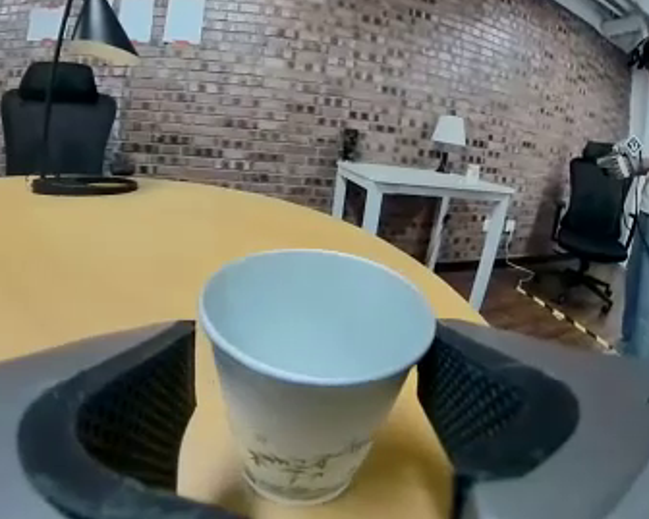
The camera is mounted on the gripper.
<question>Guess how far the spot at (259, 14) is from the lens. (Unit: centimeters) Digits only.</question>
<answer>116.6</answer>
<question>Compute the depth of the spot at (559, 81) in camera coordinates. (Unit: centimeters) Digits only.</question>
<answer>178.9</answer>
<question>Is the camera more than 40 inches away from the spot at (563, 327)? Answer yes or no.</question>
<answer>yes</answer>
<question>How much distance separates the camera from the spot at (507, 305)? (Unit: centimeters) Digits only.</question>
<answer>176.7</answer>
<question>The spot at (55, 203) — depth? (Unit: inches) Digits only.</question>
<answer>13.7</answer>
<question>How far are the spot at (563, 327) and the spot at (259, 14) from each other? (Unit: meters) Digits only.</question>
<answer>2.521</answer>
